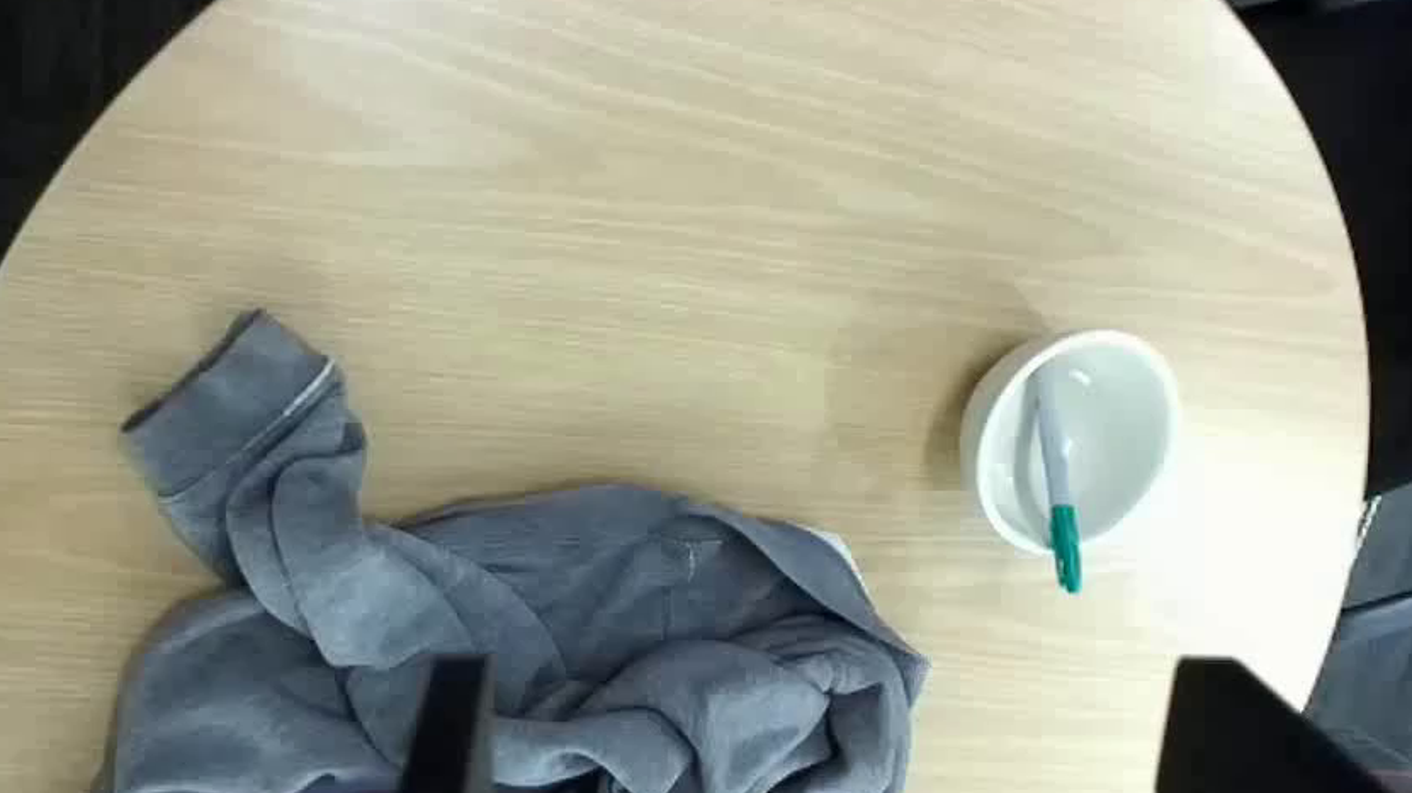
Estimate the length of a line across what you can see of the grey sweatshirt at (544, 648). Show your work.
True size ≈ 38.2 cm
Edge pixels: (218, 592), (908, 712)
Size in pixels = √((908 − 218)² + (712 − 592)²) = 700 px
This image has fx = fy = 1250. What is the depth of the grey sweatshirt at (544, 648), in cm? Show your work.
Depth = focal length × true size / size in pixels = 1250 × 38.2 / 700 = 68.2 cm
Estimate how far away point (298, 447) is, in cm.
61.1
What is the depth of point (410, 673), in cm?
65.0
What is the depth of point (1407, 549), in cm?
201.3
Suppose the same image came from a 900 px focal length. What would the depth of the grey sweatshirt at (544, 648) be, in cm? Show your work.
Depth = focal length × true size / size in pixels = 900 × 38.2 / 700 = 49.1 cm
